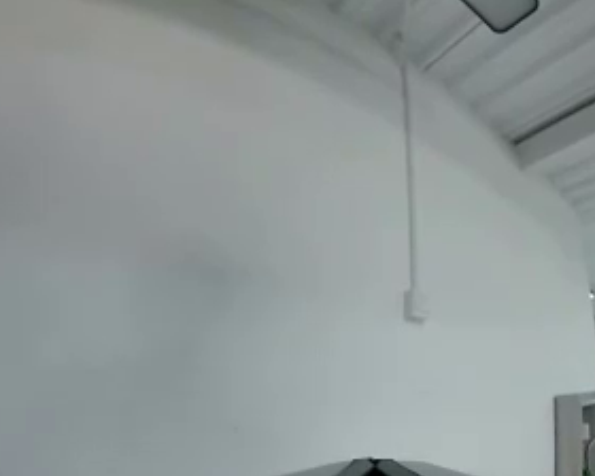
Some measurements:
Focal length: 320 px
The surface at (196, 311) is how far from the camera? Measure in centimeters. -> 68.6 centimeters.
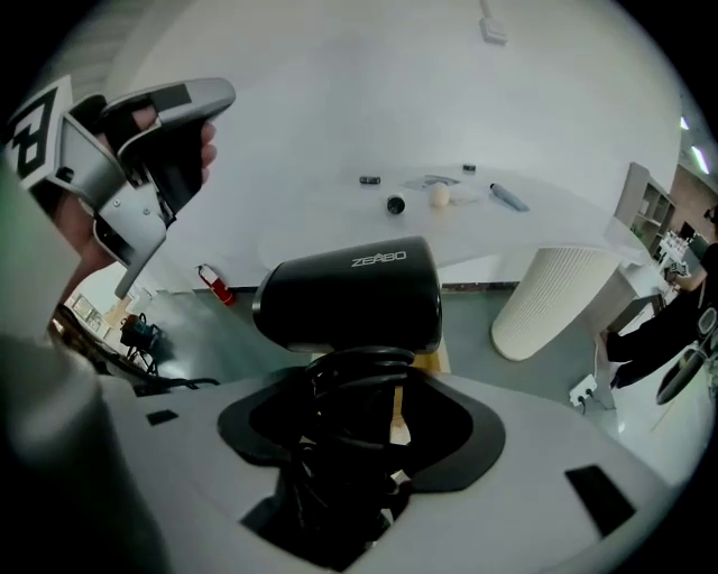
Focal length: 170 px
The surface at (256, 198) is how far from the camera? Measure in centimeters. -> 76.9 centimeters.
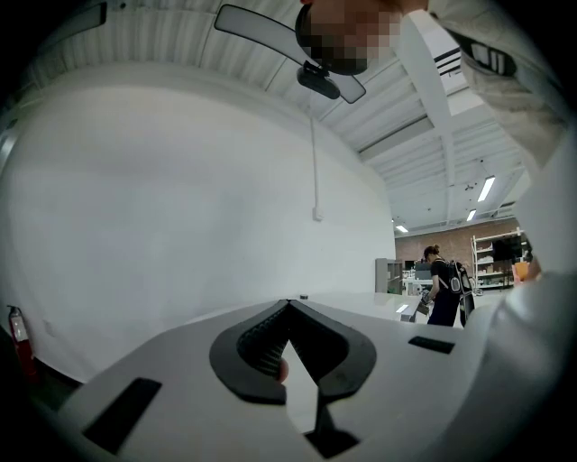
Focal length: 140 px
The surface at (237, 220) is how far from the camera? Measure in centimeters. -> 70.2 centimeters.
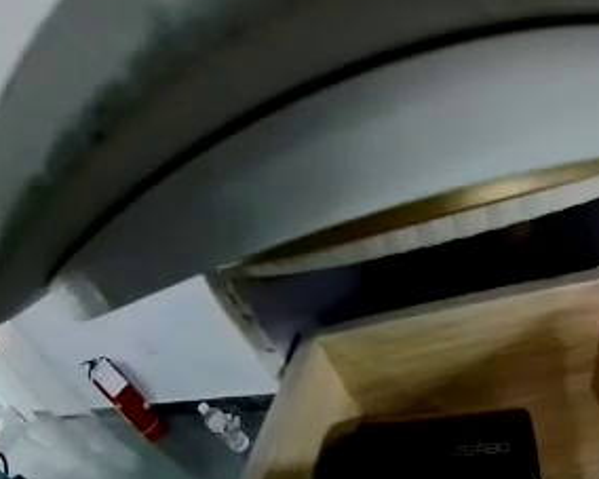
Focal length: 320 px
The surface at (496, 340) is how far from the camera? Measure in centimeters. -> 16.6 centimeters.
